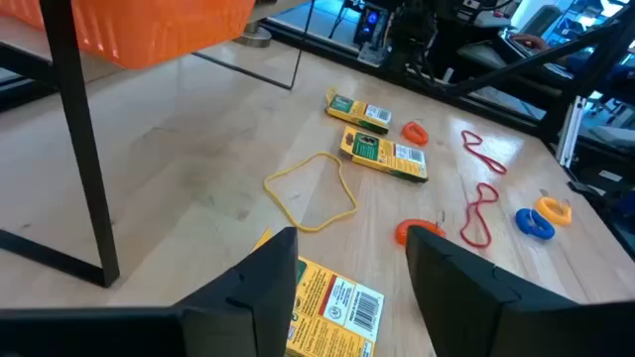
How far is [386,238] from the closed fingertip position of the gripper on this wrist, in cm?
20.9

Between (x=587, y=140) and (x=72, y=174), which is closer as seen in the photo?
(x=72, y=174)

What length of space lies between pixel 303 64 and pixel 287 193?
0.360 meters

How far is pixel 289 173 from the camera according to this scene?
1.122ft

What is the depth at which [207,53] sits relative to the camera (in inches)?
20.22

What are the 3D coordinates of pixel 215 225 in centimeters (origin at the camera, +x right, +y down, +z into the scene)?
(-8.5, 3.6, 26.2)

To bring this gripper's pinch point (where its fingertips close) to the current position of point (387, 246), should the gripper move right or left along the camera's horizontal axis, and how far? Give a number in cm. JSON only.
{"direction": "right", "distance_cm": 5.3}

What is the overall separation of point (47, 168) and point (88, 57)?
0.180 metres

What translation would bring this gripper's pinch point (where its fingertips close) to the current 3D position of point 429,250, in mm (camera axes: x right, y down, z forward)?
(19, -1, -23)

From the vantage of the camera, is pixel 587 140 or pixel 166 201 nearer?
pixel 166 201

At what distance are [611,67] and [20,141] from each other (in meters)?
0.937

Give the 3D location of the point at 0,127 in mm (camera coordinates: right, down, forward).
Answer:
(-274, -47, 273)

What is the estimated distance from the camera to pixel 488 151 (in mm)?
555

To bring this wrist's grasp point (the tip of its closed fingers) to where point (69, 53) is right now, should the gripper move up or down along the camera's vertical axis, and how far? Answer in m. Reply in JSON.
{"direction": "up", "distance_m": 0.067}

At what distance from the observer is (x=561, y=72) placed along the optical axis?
869 mm

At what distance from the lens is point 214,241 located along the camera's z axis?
251 mm

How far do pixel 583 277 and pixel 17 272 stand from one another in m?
0.507

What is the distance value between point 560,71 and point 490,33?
0.388 meters

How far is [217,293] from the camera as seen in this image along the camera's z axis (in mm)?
63

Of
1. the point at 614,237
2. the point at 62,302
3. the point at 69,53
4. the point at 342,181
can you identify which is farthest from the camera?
the point at 614,237

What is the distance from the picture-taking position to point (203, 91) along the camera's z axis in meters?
0.415

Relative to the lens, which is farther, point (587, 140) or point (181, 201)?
point (587, 140)

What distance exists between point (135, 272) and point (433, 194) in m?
0.318

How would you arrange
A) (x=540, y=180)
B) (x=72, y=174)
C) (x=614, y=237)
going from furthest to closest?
(x=540, y=180)
(x=614, y=237)
(x=72, y=174)

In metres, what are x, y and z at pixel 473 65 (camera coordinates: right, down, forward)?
(0.483, -0.364, 1.002)

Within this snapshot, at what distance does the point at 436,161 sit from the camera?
1.504 feet

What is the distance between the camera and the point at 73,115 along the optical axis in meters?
0.132
